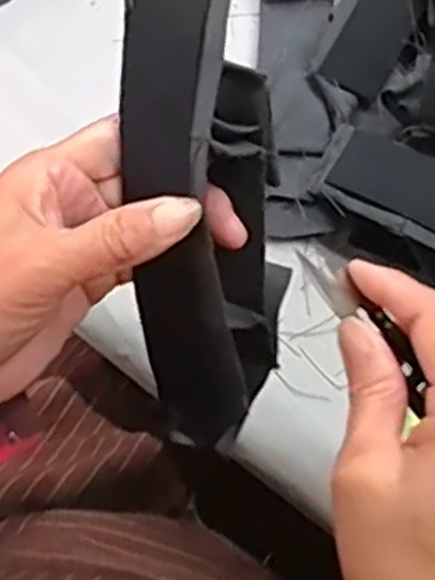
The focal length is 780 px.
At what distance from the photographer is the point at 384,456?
0.26 metres

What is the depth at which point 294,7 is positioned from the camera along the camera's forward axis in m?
0.46

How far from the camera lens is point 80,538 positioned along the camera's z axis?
432 millimetres

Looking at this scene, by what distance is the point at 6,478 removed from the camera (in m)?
0.47

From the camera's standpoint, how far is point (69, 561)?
40.4 centimetres

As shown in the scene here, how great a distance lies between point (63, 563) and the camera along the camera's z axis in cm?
40.1

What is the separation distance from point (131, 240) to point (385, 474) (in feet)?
0.38

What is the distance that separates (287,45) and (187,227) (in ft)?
0.72

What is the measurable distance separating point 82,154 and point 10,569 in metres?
0.21

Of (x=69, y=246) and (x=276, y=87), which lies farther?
(x=276, y=87)

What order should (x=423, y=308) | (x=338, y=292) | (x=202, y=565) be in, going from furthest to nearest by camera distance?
(x=202, y=565) → (x=338, y=292) → (x=423, y=308)

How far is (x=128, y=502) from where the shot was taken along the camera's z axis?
0.47 metres

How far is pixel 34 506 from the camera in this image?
0.46 m

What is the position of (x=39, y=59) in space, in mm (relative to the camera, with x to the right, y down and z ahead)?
(-113, -148, 498)

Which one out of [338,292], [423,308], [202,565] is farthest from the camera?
[202,565]

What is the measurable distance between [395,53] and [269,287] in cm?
17.7

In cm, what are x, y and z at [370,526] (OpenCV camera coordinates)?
(4.8, 7.3, 25.4)

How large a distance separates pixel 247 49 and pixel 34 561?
0.30 metres

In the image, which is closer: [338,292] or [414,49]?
[338,292]

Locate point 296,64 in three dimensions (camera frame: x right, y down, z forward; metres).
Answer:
(0.047, -0.135, 0.455)

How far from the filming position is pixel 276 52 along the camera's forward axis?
1.511 feet

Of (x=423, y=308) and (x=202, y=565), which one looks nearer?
(x=423, y=308)

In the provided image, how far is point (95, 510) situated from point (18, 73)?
0.27 m
